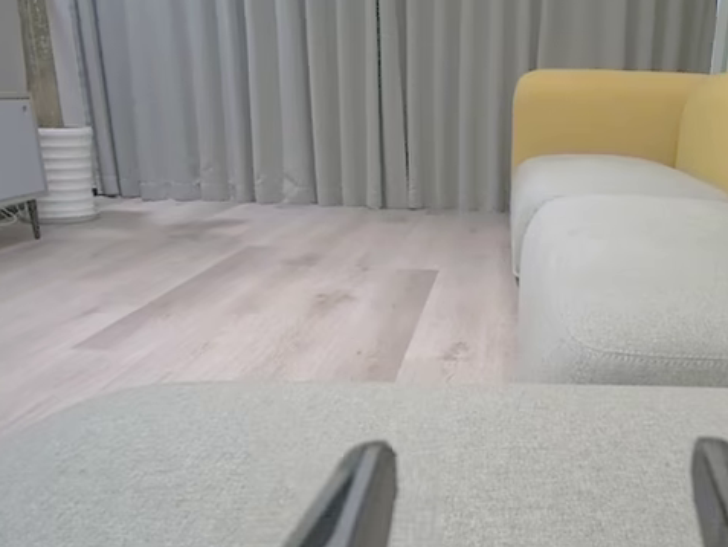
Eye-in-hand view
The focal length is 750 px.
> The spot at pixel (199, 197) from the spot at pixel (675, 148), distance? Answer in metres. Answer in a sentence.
That's roughly 2.38 m.
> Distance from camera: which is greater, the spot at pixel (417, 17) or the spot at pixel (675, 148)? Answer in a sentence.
The spot at pixel (417, 17) is more distant.
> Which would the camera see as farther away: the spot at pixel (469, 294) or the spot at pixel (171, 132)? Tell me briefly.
The spot at pixel (171, 132).
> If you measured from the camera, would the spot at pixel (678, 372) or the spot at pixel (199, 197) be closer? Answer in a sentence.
The spot at pixel (678, 372) is closest.
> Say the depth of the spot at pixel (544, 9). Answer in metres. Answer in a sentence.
Its depth is about 3.63 m.
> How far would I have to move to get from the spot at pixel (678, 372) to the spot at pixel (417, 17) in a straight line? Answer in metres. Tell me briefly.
Looks like 3.34 m.
